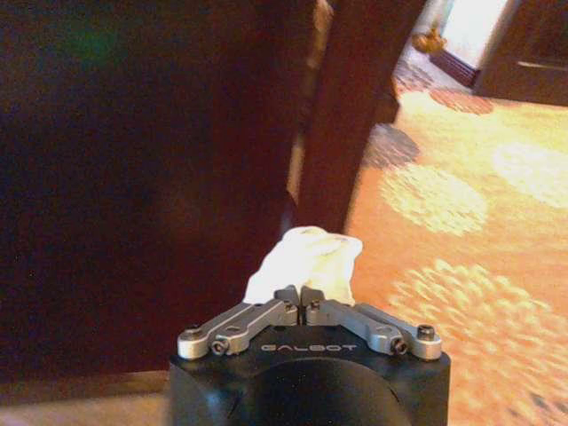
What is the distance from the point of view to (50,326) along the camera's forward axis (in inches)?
22.30

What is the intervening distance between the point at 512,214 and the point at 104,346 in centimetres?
111.0

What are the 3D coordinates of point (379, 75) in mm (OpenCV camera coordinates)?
(92, -128, 319)

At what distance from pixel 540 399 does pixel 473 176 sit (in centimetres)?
73.3

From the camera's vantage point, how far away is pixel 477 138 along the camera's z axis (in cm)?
137.3

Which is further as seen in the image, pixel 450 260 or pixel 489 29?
pixel 489 29

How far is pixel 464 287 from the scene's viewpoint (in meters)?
0.805

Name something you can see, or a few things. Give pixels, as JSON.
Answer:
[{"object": "white crumpled tissue wad", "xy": [306, 261]}]

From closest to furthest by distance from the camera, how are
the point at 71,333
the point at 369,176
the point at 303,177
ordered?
the point at 303,177 < the point at 71,333 < the point at 369,176

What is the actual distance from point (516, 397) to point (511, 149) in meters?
1.031

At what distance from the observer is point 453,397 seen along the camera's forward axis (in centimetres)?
62.5

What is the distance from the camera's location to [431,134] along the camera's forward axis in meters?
1.350

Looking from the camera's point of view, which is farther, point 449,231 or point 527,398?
point 449,231

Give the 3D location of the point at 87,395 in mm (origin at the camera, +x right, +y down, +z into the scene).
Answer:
(-307, 289, 549)

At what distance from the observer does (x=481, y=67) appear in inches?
65.44

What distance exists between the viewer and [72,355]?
21.12 inches

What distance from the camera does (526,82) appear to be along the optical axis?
5.434 ft

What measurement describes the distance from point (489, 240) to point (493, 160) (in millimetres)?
476
